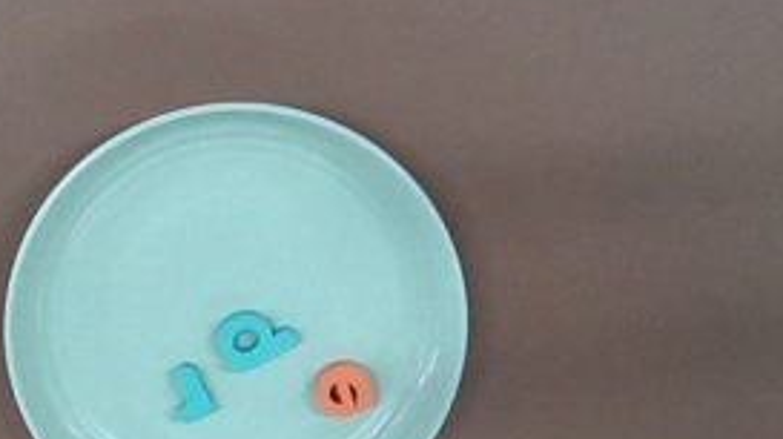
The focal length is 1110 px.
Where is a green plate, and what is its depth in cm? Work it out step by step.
Pixel: (256, 210)
Endpoints: (7, 325), (466, 325)
Apparent span = 466 - 7 = 459 px
Real span: about 19.6 cm
Distance from the camera = focal length * real span / apparent span = 1110 * 19.6 / 459 = 47.4 cm
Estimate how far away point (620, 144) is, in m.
0.49
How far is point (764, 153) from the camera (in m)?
0.49
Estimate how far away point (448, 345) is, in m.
0.49
